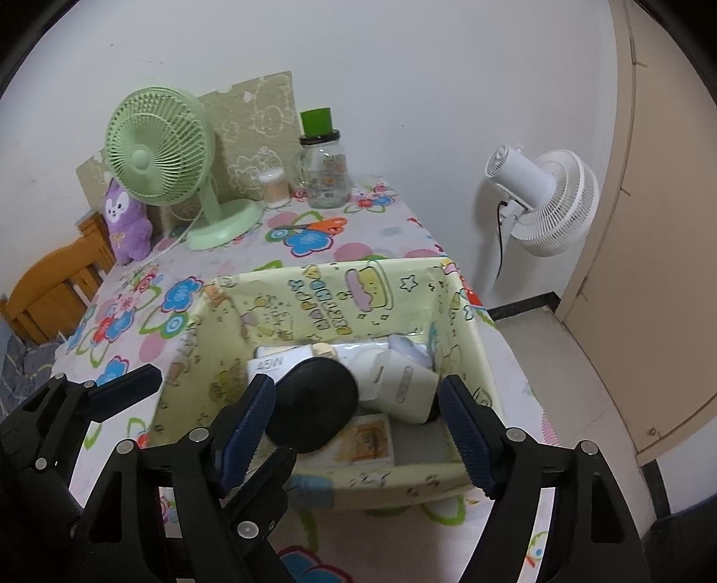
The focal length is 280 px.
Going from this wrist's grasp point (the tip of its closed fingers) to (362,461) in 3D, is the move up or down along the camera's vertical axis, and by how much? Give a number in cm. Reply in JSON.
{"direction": "down", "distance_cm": 6.6}

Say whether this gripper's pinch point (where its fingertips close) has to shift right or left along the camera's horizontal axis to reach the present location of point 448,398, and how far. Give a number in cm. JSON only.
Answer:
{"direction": "right", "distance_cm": 3.5}

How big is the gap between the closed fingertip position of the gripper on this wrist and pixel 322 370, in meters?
0.06

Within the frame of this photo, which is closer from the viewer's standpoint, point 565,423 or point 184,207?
point 184,207

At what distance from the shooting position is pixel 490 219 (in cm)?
73.9

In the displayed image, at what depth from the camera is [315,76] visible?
1.354 ft

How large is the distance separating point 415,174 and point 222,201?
467mm

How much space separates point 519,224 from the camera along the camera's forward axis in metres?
0.57

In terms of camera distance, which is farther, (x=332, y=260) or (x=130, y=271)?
(x=130, y=271)

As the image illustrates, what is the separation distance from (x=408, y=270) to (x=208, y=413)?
0.18 m

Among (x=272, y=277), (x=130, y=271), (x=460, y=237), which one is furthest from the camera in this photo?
(x=460, y=237)

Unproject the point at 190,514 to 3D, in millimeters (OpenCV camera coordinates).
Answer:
(-39, 48, 42)

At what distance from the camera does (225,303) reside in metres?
0.21

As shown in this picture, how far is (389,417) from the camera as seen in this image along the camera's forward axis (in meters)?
0.20

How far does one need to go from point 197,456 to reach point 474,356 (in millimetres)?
136

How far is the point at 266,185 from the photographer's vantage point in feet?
1.62

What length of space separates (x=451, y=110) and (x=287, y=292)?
60.1 centimetres

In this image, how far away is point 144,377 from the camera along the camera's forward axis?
125mm

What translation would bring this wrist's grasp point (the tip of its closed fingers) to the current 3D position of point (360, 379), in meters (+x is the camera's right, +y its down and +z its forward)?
(0.002, 0.015, 0.064)

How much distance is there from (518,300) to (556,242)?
0.71 m

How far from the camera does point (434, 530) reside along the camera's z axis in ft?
0.48

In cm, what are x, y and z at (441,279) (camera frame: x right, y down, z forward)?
(6.4, -2.1, 20.0)

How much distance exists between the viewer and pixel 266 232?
1.501 ft

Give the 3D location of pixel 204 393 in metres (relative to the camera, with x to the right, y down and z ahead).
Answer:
(-0.111, 0.063, 0.173)

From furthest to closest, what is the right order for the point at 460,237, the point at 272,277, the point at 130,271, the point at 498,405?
1. the point at 460,237
2. the point at 130,271
3. the point at 272,277
4. the point at 498,405

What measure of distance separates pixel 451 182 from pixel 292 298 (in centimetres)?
60.7

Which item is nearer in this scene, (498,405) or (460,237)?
(498,405)
